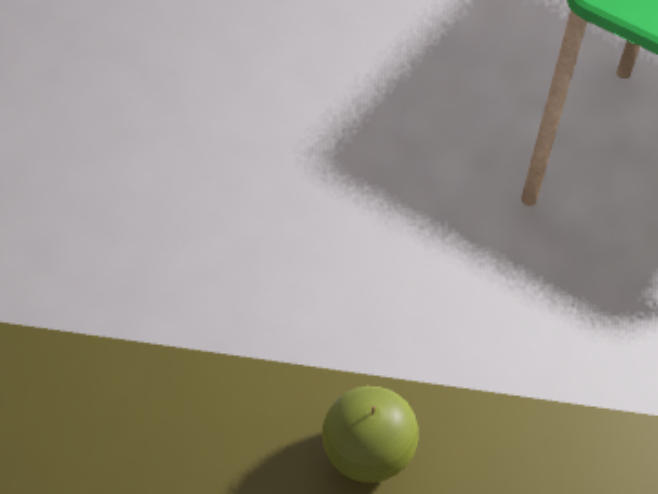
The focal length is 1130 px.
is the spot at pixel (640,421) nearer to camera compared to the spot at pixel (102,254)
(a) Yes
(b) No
(a) Yes
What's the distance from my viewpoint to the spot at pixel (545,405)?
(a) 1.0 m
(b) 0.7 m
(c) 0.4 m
(a) 1.0 m
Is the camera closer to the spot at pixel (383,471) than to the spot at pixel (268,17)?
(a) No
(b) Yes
(b) Yes
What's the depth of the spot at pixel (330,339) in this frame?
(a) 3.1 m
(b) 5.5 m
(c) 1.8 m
(c) 1.8 m
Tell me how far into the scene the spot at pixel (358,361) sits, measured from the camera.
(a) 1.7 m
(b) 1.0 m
(a) 1.7 m
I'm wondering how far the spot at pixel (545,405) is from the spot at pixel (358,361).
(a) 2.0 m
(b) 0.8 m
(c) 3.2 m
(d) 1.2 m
(b) 0.8 m
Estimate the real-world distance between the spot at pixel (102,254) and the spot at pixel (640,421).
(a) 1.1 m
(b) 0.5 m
(a) 1.1 m
